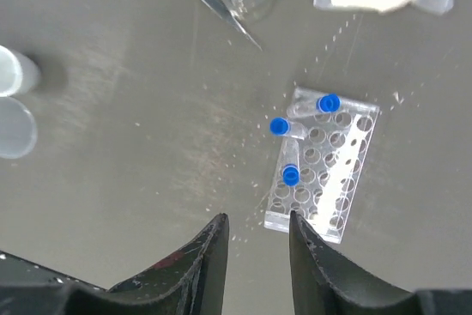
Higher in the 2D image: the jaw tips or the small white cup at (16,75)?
the small white cup at (16,75)
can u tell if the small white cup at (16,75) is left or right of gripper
left
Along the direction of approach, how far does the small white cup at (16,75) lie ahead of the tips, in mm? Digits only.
177
